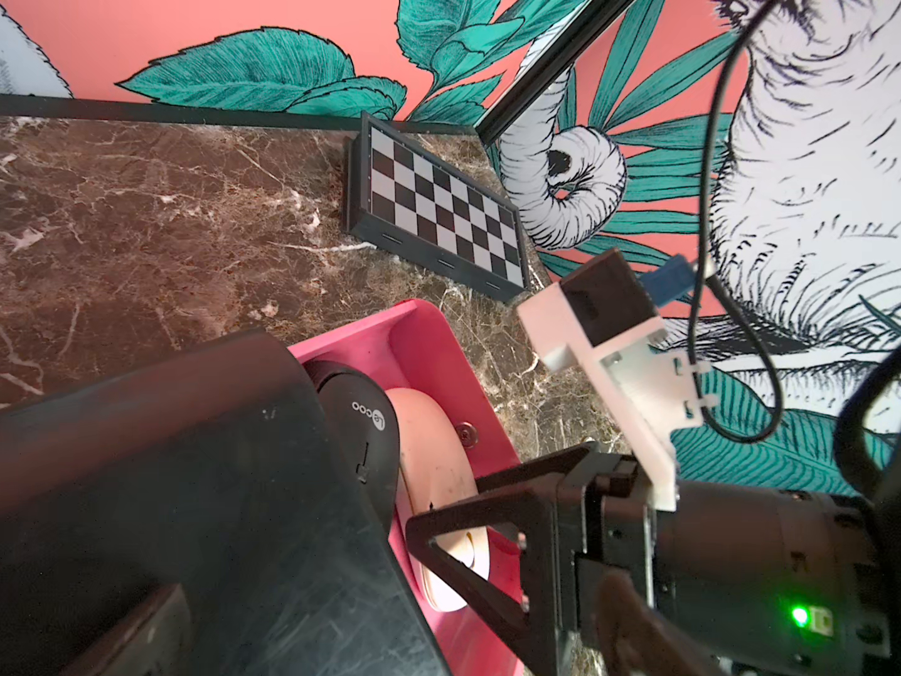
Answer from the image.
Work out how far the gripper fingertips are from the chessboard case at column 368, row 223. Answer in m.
It's 0.368 meters.
